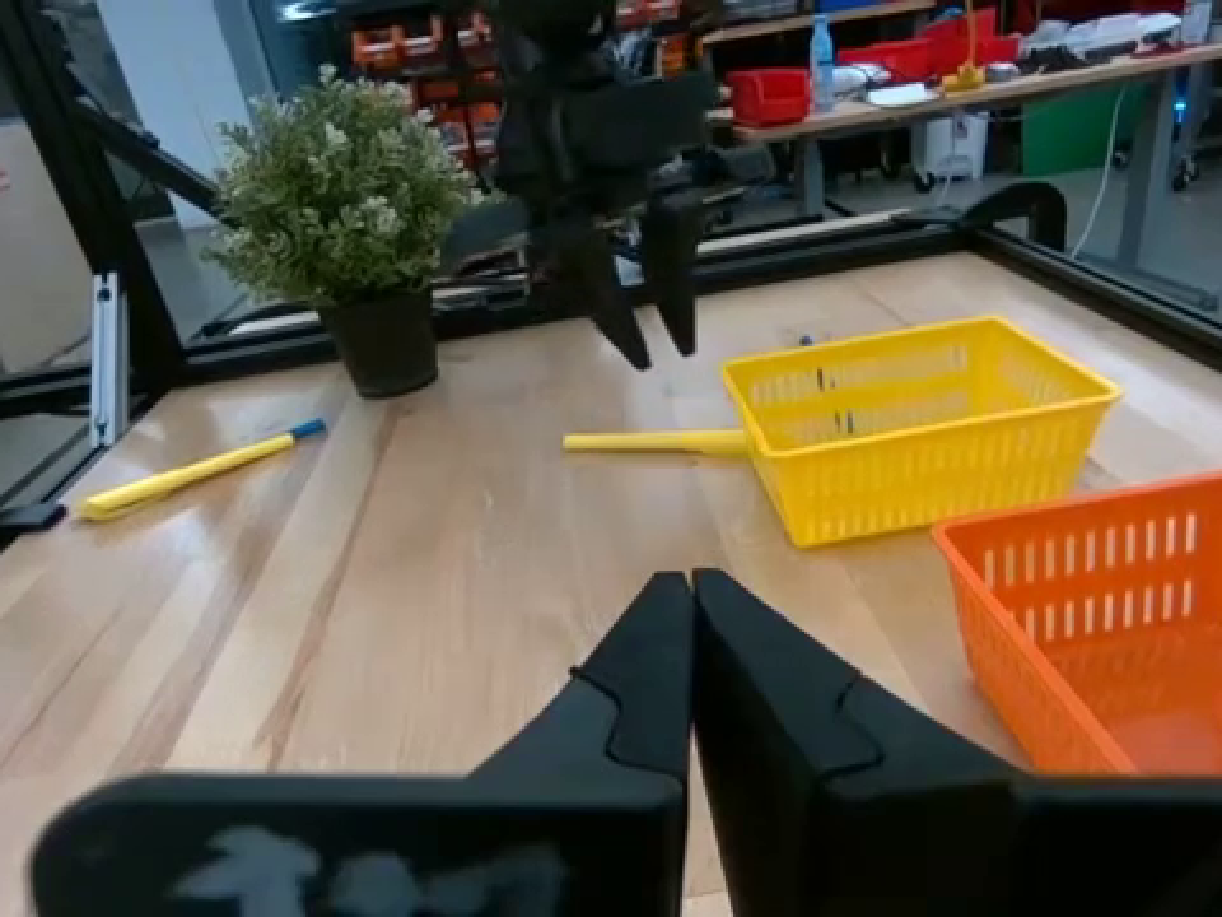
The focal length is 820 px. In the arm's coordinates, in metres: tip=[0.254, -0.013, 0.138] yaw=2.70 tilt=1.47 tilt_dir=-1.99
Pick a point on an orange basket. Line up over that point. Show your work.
Orange basket: pixel (1187, 620)
Where the gripper would land: below the picture
Error right in the picture ≈ 0.174 m
Error up in the picture ≈ 0.143 m
Picture right, in the arm's axes = (cos(yaw), sin(yaw)) = (cos(2.70), sin(2.70)) = (-0.904, 0.427)
Picture up, in the arm's axes = (-sin(yaw), cos(yaw)) = (-0.427, -0.904)
Move = error right · picture right + error up · picture up = 0.174 · (-0.904, 0.427) + 0.143 · (-0.427, -0.904) = (-0.218, -0.055) m
New position = tip + move = (0.254, -0.013) + (-0.218, -0.055) = (0.036, -0.068) m
Distance to move = √((-0.218)² + (-0.055)²) = 0.225 m
Lined up before the move (within 0.02 m)? 0.225 ≥ 0.02, so no
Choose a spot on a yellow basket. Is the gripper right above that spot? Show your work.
Yellow basket: pixel (864, 467)
Where the gripper would land: below the picture
Error right in the picture ≈ 0.081 m
Error up in the picture ≈ 0.217 m
Picture right, in the arm's axes = (cos(yaw), sin(yaw)) = (cos(2.70), sin(2.70)) = (-0.904, 0.427)
Picture up, in the arm's axes = (-sin(yaw), cos(yaw)) = (-0.427, -0.904)
Move = error right · picture right + error up · picture up = 0.081 · (-0.904, 0.427) + 0.217 · (-0.427, -0.904) = (-0.166, -0.162) m
New position = tip + move = (0.254, -0.013) + (-0.166, -0.162) = (0.088, -0.175) m
Distance to move = √((-0.166)² + (-0.162)²) = 0.232 m
Lined up (within 0.02 m)? 0.232 ≥ 0.02, so no
